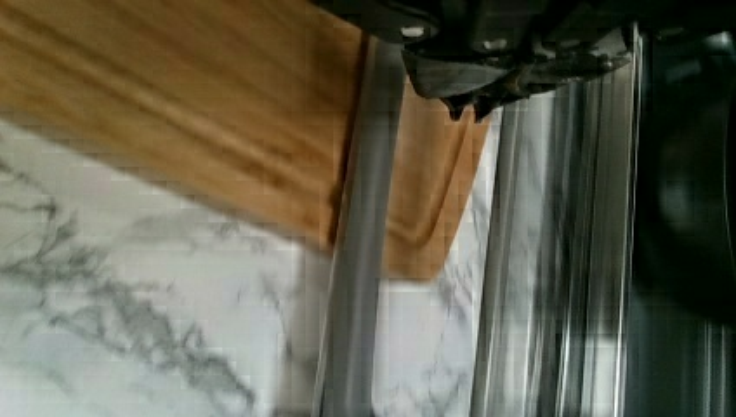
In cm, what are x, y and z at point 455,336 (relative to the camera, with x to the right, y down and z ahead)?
(4.2, 7.0, 28.1)

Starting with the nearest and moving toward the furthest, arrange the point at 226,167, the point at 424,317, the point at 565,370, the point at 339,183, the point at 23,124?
the point at 23,124 < the point at 226,167 < the point at 339,183 < the point at 424,317 < the point at 565,370

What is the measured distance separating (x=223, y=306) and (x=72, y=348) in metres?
0.049

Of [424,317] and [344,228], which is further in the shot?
[424,317]

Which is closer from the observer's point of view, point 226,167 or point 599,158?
point 226,167

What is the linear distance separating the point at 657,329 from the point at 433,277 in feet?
0.742

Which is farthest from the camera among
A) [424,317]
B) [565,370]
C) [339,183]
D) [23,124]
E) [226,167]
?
[565,370]

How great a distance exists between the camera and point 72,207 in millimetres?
160

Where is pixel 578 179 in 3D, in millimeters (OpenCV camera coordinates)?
(128, -15, 338)

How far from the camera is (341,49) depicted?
21.2 centimetres

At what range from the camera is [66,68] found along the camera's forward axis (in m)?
0.146

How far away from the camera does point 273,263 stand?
0.207 m

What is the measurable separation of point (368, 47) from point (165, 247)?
0.363ft

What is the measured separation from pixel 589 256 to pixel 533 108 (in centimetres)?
9.6

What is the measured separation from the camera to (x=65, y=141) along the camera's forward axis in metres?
0.156

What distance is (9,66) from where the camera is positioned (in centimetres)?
13.7

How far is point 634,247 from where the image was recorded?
1.116ft

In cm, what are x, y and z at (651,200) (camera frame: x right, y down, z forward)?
(16.8, -0.1, 32.8)

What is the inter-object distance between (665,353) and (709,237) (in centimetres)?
12.5

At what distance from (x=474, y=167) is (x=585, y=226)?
0.105 m

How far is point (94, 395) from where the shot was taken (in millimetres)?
161

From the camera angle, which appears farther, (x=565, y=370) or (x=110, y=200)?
(x=565, y=370)

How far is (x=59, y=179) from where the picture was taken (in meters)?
0.158
